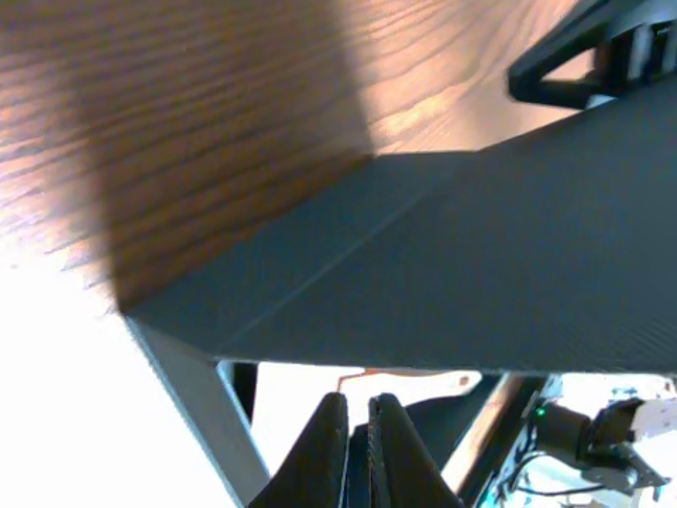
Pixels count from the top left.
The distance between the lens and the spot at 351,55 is 31.3 cm.
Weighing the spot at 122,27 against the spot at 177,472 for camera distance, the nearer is the spot at 122,27.
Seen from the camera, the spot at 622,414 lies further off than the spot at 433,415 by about 14.1 cm.
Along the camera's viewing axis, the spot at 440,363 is 10.6 cm out.
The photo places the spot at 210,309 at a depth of 19.7 cm.
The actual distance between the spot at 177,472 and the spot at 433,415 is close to 17.3 cm.
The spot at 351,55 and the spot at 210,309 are 20.7 cm apart.
